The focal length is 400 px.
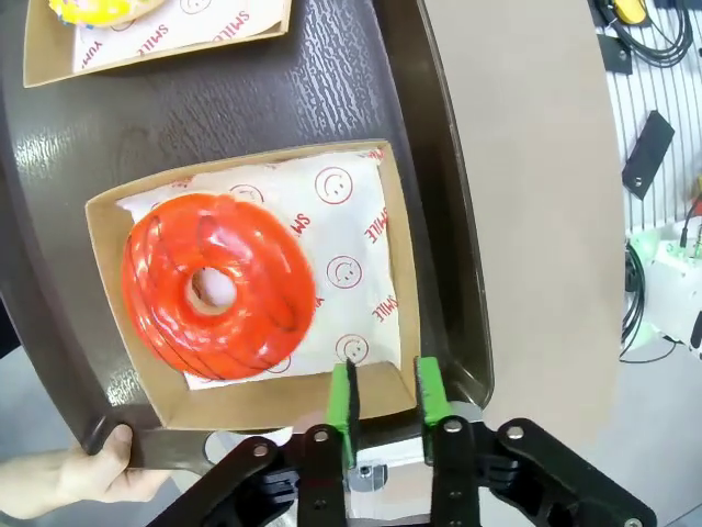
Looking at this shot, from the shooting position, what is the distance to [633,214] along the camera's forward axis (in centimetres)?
56.4

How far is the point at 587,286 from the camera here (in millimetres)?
480

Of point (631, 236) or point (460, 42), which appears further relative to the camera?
point (631, 236)

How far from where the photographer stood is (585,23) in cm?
36.8

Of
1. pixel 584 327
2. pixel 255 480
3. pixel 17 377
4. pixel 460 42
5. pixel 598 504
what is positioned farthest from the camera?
pixel 17 377

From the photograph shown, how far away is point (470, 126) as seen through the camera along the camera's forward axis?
405 millimetres

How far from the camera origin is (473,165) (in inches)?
16.44

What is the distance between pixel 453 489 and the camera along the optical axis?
7.8 cm

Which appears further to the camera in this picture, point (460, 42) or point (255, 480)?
point (460, 42)

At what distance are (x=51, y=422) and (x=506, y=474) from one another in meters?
2.123

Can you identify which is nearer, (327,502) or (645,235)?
(327,502)

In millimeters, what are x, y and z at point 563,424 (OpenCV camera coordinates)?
(362, 250, 554)

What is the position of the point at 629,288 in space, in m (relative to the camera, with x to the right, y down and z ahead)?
(0.475, 0.027, 0.544)

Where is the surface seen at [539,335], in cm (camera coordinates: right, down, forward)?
(26.8, 8.7, 49.7)

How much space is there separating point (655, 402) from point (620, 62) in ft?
2.926

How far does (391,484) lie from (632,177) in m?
0.634

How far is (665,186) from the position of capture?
55.4 cm

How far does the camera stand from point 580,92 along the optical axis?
40.0 centimetres

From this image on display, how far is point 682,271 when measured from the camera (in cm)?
48.2

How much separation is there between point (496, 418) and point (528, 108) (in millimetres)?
426

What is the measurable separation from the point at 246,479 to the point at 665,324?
72.5 centimetres

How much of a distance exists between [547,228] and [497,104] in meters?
0.165

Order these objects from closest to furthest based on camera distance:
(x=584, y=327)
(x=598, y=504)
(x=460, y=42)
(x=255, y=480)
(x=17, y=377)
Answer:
(x=598, y=504) < (x=255, y=480) < (x=460, y=42) < (x=584, y=327) < (x=17, y=377)
